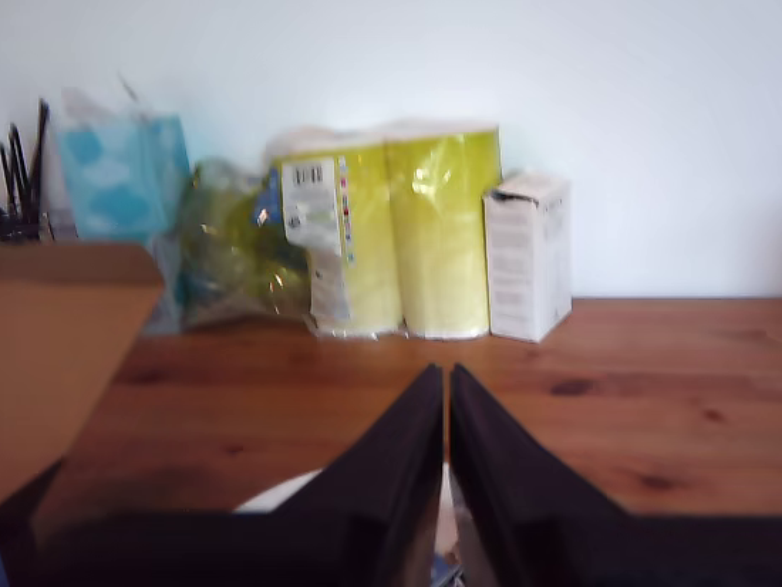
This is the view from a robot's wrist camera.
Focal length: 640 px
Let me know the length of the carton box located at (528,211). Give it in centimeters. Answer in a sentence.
The length of the carton box located at (528,211) is about 17.2 centimeters.

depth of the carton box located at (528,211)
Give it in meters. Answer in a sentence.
Along the camera's viewing axis, the carton box located at (528,211) is 0.609 meters out.

